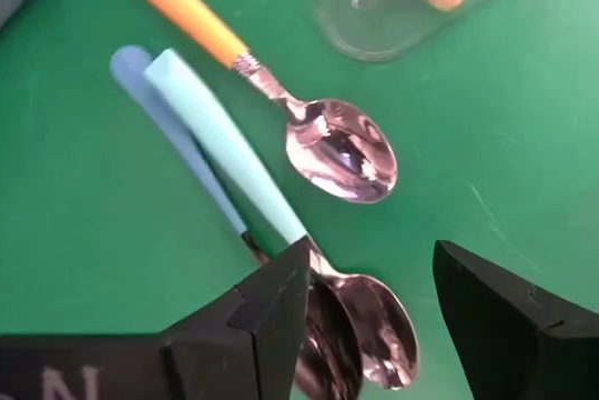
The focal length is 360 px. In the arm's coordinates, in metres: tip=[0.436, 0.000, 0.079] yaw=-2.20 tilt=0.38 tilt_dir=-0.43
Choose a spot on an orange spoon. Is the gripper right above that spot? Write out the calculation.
Orange spoon: at (293, 106)
Where the gripper would land: (378, 235)
Offset right in the image ≈ -0.043 m
Offset up in the image ≈ 0.065 m
Image right, in the arm's axes = (cos(yaw), sin(yaw)) = (cos(-2.20), sin(-2.20)) = (-0.589, -0.808)
Image up, in the arm's axes = (-sin(yaw), cos(yaw)) = (0.808, -0.589)
Move = offset right × image right + offset up × image up = -0.043 × (-0.589, -0.808) + 0.065 × (0.808, -0.589) = (0.078, -0.004) m
Goal = tip + move = (0.436, 0.000) + (0.078, -0.004) = (0.514, -0.004) m
Distance to move = √(0.078² + (-0.004)²) = 0.078 m
Lined up (within 0.02 m)? 0.078 ≥ 0.02, so no
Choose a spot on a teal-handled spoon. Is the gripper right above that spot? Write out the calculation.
Teal-handled spoon: at (249, 161)
Where the gripper would land: (378, 235)
Offset right in the image ≈ -0.063 m
Offset up in the image ≈ 0.037 m
Image right, in the arm's axes = (cos(yaw), sin(yaw)) = (cos(-2.20), sin(-2.20)) = (-0.589, -0.808)
Image up, in the arm's axes = (-sin(yaw), cos(yaw)) = (0.808, -0.589)
Move = offset right × image right + offset up × image up = -0.063 × (-0.589, -0.808) + 0.037 × (0.808, -0.589) = (0.067, 0.029) m
Goal = tip + move = (0.436, 0.000) + (0.067, 0.029) = (0.503, 0.029) m
Distance to move = √(0.067² + 0.029²) = 0.073 m
Lined up (within 0.02 m)? 0.073 ≥ 0.02, so no
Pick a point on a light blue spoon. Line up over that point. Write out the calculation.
Light blue spoon: at (171, 122)
Where the gripper would land: (378, 235)
Offset right in the image ≈ -0.104 m
Offset up in the image ≈ 0.056 m
Image right, in the arm's axes = (cos(yaw), sin(yaw)) = (cos(-2.20), sin(-2.20)) = (-0.589, -0.808)
Image up, in the arm's axes = (-sin(yaw), cos(yaw)) = (0.808, -0.589)
Move = offset right × image right + offset up × image up = -0.104 × (-0.589, -0.808) + 0.056 × (0.808, -0.589) = (0.107, 0.051) m
Goal = tip + move = (0.436, 0.000) + (0.107, 0.051) = (0.543, 0.051) m
Distance to move = √(0.107² + 0.051²) = 0.119 m
Already lined up (within 0.02 m)? 0.119 ≥ 0.02, so no
